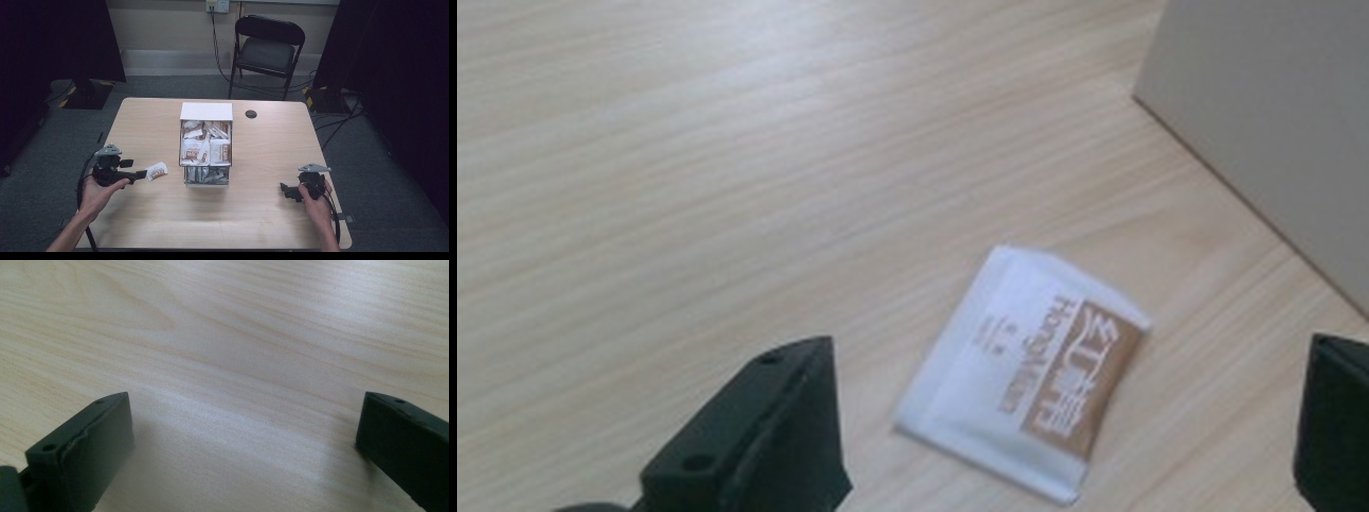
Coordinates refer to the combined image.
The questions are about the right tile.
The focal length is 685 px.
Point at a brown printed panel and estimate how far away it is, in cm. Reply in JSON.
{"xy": [1084, 381], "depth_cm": 18.3}
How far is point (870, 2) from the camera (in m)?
0.26
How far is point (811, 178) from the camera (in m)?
0.21
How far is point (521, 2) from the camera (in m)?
0.22
